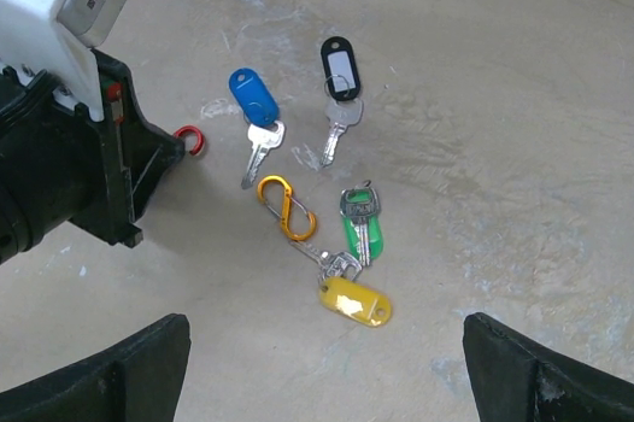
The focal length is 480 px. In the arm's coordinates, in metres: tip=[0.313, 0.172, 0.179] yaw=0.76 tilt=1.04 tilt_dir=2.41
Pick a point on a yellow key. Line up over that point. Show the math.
Yellow key: pixel (351, 299)
Where the gripper would land: (361, 331)
Gap right in the image ≈ -0.005 m
Gap up in the image ≈ 0.020 m
Image right, in the arm's axes = (cos(yaw), sin(yaw)) = (cos(0.76), sin(0.76)) = (0.725, 0.689)
Image up, in the arm's axes = (-sin(yaw), cos(yaw)) = (-0.689, 0.725)
Move = gap right · image right + gap up · image up = -0.005 · (0.725, 0.689) + 0.020 · (-0.689, 0.725) = (-0.017, 0.011) m
Target = tip + move = (0.313, 0.172) + (-0.017, 0.011) = (0.296, 0.183) m
Length of the move = √((-0.017)² + 0.011²) = 0.02025 m
Already lined up (within 0.02 m)? 0.02025 ≥ 0.02, so no
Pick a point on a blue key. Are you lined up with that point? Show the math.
Blue key: pixel (250, 91)
Where the gripper would land: (361, 331)
Gap right in the image ≈ -0.076 m
Gap up in the image ≈ 0.169 m
Image right, in the arm's axes = (cos(yaw), sin(yaw)) = (cos(0.76), sin(0.76)) = (0.725, 0.689)
Image up, in the arm's axes = (-sin(yaw), cos(yaw)) = (-0.689, 0.725)
Move = gap right · image right + gap up · image up = -0.076 · (0.725, 0.689) + 0.169 · (-0.689, 0.725) = (-0.172, 0.070) m
Target = tip + move = (0.313, 0.172) + (-0.172, 0.070) = (0.141, 0.242) m
Length of the move = √((-0.172)² + 0.070²) = 0.186 m
Lined up (within 0.02 m)? 0.186 ≥ 0.02, so no
